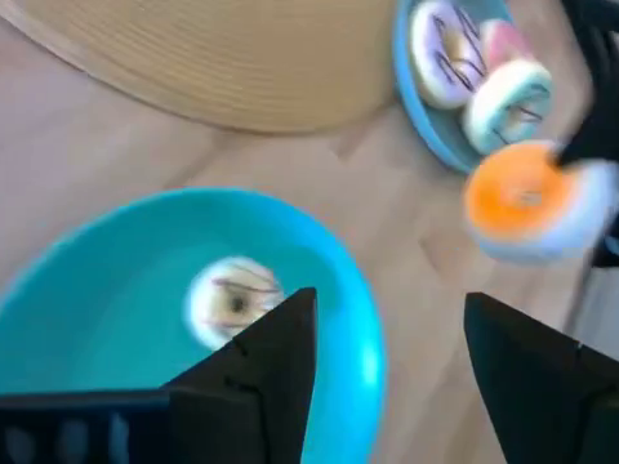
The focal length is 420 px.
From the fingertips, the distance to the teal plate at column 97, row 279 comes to 5.6 inches.
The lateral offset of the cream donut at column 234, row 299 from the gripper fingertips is 2.9 inches to the left.
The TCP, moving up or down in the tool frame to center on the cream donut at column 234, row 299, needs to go 1.8 inches down.
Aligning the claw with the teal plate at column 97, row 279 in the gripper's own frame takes 4.9 inches to the left and 0.9 inches down.
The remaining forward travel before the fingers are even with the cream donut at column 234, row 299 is 3.4 inches.
